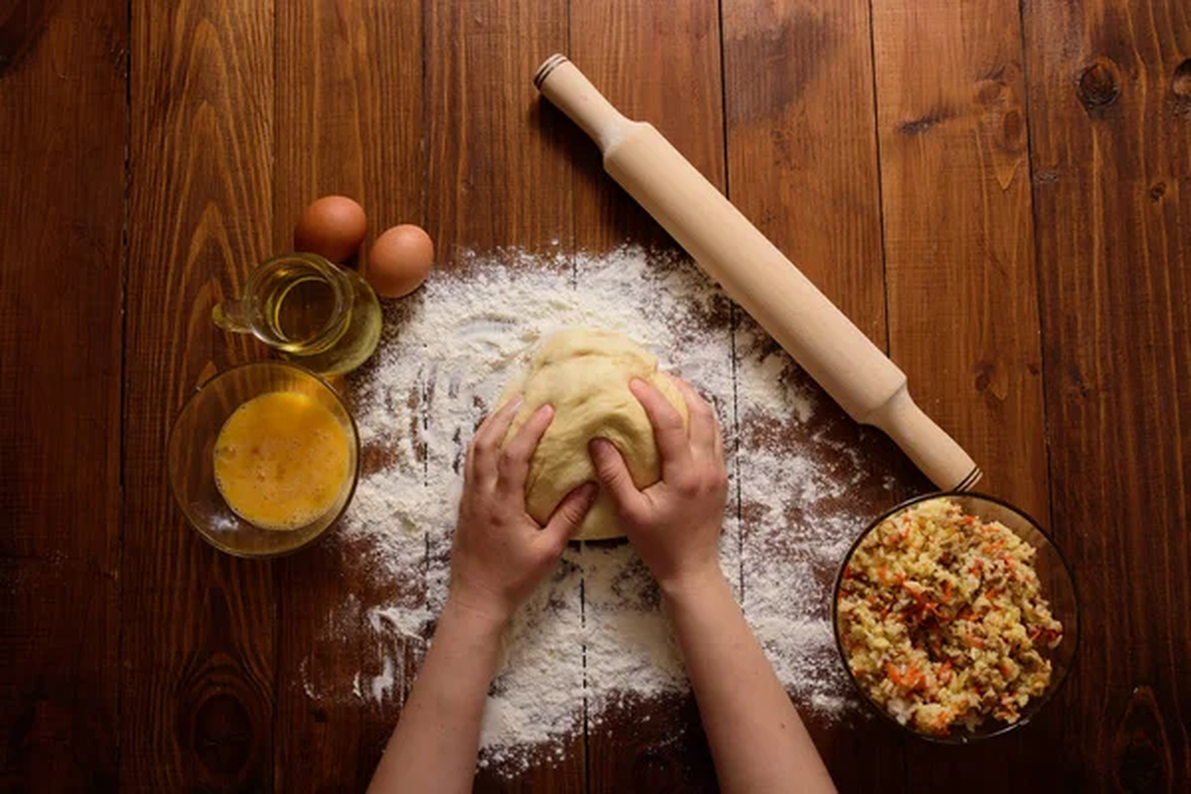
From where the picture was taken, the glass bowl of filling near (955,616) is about 86cm away.
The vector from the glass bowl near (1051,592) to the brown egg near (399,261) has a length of 52cm.
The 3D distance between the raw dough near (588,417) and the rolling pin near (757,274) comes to 16cm.
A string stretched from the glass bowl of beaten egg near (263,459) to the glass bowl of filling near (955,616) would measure 50cm.
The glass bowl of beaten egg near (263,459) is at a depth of 90cm.
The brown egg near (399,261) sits 92cm from the camera.
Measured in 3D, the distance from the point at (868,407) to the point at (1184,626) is 29cm.
